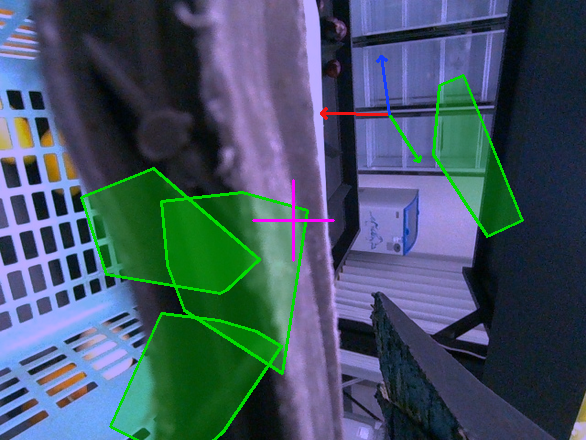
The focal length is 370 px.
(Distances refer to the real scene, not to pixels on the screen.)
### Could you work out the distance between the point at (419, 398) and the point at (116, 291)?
around 327 mm

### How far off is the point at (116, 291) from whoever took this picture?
around 338 mm

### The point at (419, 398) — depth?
around 72 mm

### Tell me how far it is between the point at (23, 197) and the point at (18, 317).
around 94 mm

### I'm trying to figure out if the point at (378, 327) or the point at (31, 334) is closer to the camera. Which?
the point at (378, 327)

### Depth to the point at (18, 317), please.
around 280 mm

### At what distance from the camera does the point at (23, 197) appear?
around 270 mm

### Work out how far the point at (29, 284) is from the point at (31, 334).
around 42 mm

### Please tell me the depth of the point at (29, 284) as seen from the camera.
around 283 mm

